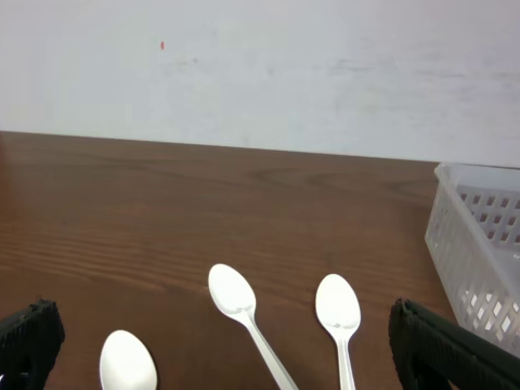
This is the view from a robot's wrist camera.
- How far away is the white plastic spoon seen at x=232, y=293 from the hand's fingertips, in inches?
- 8.9in.
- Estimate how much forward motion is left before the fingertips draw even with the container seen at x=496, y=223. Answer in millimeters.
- 230mm.
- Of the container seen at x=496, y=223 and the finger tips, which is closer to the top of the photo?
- The container seen at x=496, y=223.
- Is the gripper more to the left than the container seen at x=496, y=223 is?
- Yes.
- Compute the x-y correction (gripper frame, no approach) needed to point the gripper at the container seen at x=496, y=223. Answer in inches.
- Right 10.8in, then down 4.2in.
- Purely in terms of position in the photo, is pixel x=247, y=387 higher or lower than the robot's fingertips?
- Lower.
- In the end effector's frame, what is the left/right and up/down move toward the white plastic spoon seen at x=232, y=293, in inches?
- Right 0.4in, then down 5.7in.
